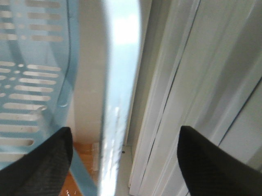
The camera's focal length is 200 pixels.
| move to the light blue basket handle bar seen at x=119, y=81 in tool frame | Left by 0.1 inches / up by 1.8 inches / back by 0.9 inches. |
